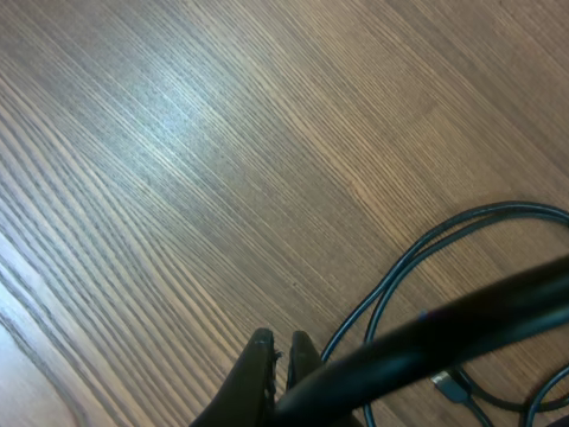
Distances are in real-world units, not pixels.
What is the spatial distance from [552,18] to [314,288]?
296 mm

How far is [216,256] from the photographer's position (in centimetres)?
26.5

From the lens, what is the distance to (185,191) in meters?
0.265

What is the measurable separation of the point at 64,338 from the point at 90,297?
0.031m

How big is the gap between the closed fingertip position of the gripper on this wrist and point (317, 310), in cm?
18.0

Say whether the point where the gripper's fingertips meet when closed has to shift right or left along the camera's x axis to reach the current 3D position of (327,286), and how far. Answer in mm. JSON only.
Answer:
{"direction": "right", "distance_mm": 32}

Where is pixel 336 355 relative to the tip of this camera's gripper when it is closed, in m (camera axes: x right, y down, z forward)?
(0.037, 0.066, 0.174)

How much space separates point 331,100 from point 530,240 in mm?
188

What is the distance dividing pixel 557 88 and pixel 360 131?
0.563 feet

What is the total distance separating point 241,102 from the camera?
27.5 cm

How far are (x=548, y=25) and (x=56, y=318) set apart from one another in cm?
43.3

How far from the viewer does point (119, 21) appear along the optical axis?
0.269m

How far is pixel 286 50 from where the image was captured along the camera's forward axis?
28.3 centimetres

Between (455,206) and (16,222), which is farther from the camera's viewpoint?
(455,206)

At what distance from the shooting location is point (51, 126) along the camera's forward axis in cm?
25.8

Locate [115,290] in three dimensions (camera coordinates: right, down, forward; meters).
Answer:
(-0.112, 0.051, 0.255)

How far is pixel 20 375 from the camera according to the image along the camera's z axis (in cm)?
24.4

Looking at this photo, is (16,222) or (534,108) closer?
(16,222)

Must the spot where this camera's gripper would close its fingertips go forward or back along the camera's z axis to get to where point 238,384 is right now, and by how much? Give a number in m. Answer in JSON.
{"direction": "back", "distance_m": 0.030}

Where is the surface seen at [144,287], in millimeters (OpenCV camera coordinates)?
(-94, 50, 257)

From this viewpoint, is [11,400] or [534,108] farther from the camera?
[534,108]

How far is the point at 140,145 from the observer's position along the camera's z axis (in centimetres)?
26.4

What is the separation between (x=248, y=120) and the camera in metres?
0.275

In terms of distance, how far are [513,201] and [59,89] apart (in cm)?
34.0

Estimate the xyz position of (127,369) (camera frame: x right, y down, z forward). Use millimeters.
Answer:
(-104, 103, 252)
